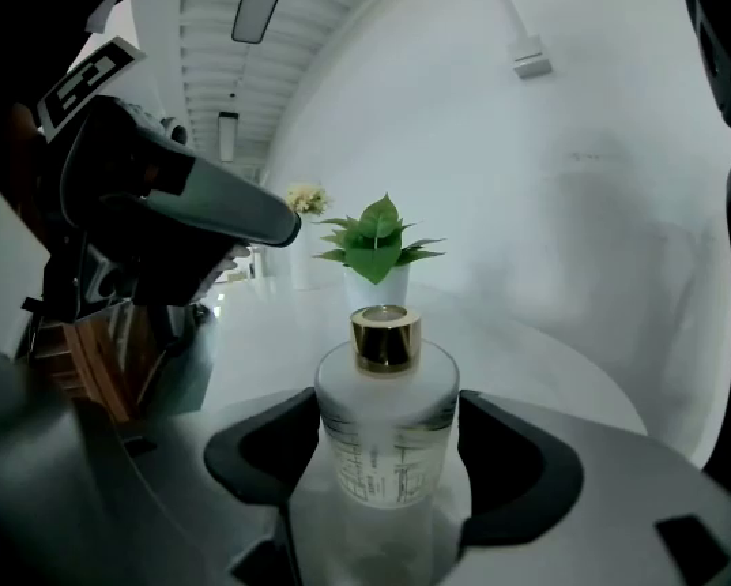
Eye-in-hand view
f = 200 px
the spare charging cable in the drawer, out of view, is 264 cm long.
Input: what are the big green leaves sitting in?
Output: in a white pot
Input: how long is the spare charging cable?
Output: the spare charging cable is 264 cm long.
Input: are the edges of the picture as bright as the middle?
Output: no, the edges and corners are mostly darker than the middle, especially on the left.
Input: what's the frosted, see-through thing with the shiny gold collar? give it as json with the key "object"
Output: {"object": "bottle"}
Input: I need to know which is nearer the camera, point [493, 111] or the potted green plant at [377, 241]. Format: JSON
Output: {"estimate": "potted green plant at [377, 241]"}
